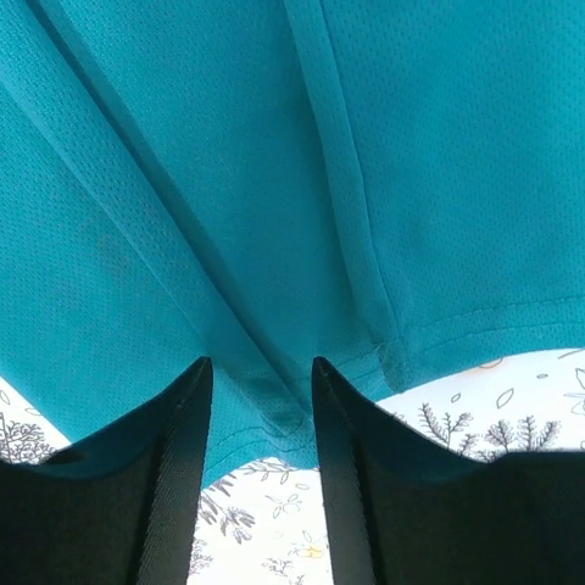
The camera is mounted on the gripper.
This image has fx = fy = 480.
- left or right for the teal cloth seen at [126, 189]
- left
- i need the depth for the teal cloth
Round it.
- 0.12 meters
